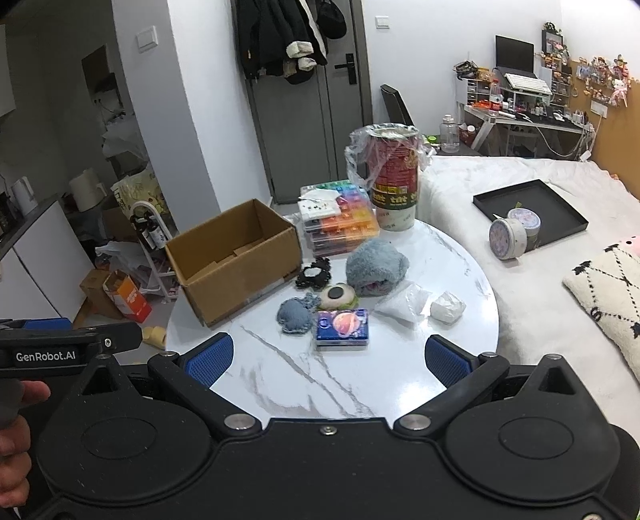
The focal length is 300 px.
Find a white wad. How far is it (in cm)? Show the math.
Location: (448, 308)
Edge pixels: (438, 321), (456, 296)
Apparent size = √((456 − 438)² + (321 − 296)²) = 31 px
Actual size ≈ 4.4 cm
Distance from the camera = focal length × actual size / apparent size = 300 × 4.4 / 31 = 42.6 cm
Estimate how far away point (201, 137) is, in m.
1.026
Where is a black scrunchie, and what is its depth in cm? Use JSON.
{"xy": [314, 272], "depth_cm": 50.7}
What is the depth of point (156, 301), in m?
1.535
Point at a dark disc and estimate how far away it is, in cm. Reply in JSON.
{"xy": [335, 292], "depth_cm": 44.7}
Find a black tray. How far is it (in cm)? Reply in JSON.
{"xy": [559, 215], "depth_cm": 95.8}
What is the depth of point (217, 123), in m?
1.195
